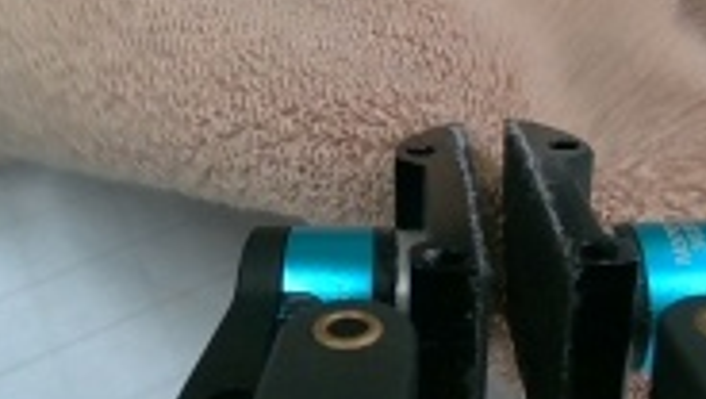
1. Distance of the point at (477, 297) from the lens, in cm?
8.3
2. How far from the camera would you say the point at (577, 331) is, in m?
0.082
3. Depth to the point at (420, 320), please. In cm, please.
8.5
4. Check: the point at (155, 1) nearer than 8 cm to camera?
no
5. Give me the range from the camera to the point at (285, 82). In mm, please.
147
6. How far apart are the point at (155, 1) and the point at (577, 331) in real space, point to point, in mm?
113
